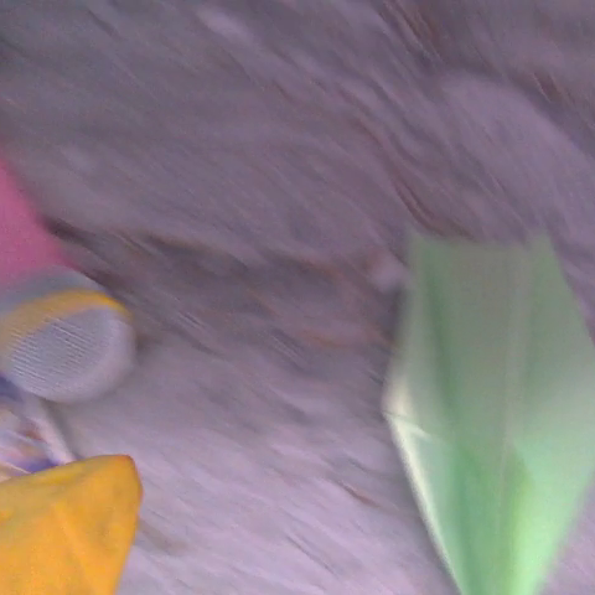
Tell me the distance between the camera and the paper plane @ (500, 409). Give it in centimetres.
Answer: 24.8
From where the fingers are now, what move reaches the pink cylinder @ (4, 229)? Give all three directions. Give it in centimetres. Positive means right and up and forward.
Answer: [-16.8, +0.6, +13.9]
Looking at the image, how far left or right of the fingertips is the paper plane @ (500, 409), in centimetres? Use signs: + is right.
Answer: +6.4
